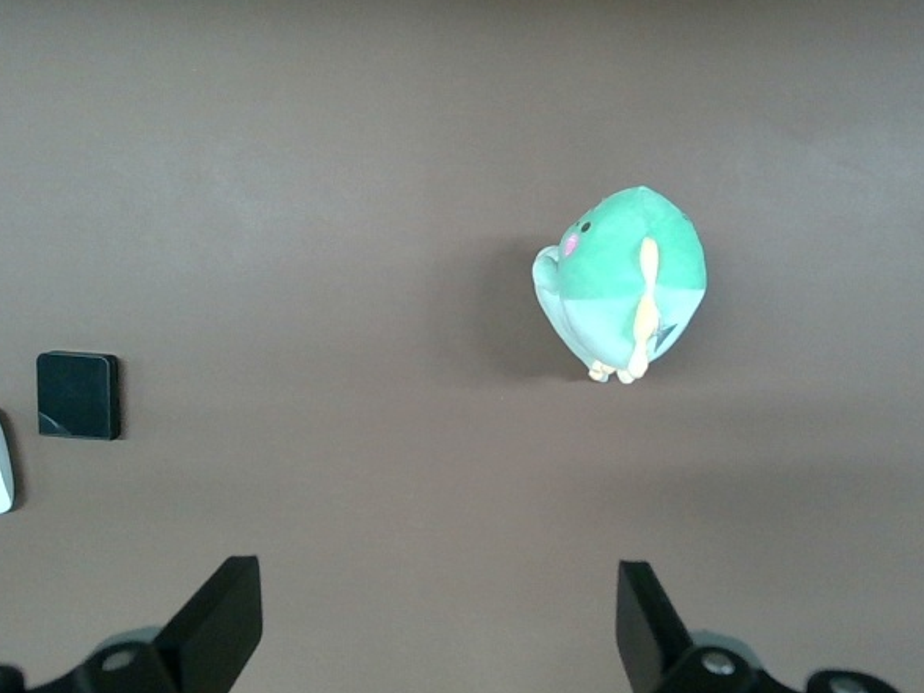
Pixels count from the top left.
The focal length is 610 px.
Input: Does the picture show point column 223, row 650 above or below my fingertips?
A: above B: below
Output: B
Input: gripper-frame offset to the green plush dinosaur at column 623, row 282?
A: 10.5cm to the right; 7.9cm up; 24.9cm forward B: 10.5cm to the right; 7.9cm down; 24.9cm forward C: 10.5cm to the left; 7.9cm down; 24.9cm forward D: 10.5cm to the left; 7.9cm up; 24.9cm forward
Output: A
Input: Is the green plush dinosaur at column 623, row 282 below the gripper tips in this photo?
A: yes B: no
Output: B
